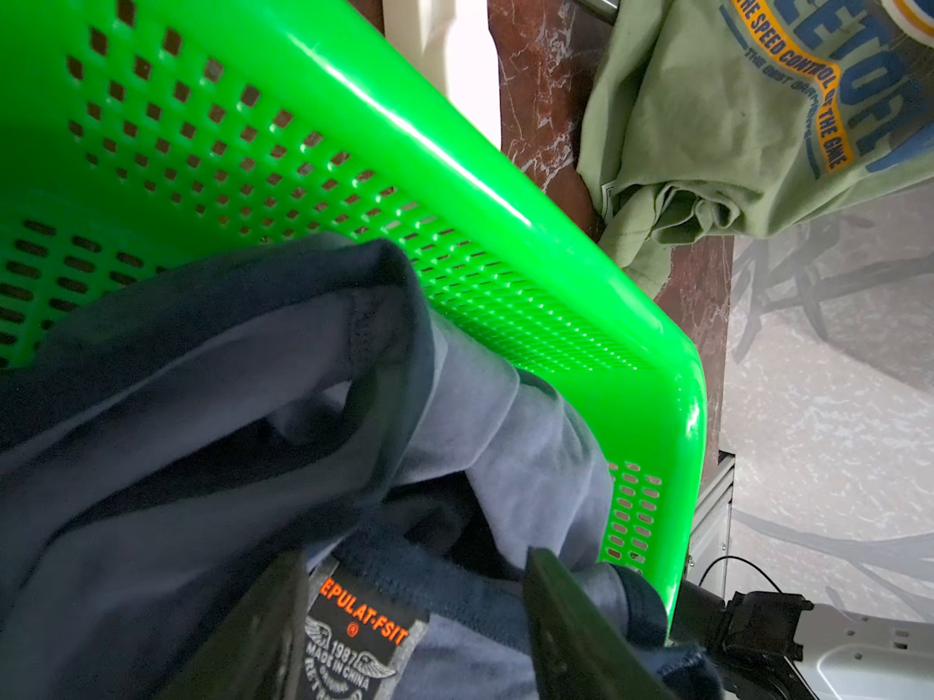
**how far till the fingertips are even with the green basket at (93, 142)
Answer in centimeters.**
5.2 cm

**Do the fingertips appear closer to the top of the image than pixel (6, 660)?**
yes

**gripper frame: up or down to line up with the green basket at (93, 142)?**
up

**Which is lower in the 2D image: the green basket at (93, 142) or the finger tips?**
the finger tips

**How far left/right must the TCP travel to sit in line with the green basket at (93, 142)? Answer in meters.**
left 0.084 m

